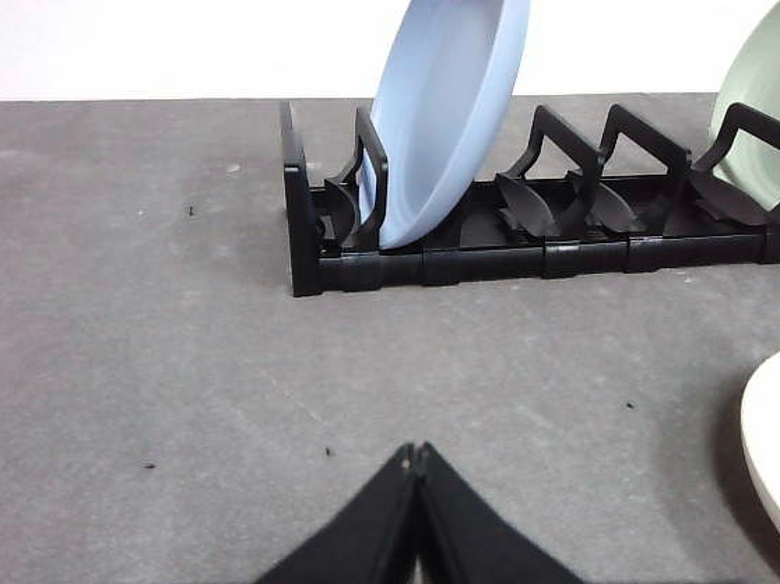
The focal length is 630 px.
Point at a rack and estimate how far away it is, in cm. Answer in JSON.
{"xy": [583, 222], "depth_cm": 40.0}
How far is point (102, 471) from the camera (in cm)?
26.0
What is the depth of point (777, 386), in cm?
29.0
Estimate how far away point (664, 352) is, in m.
0.348
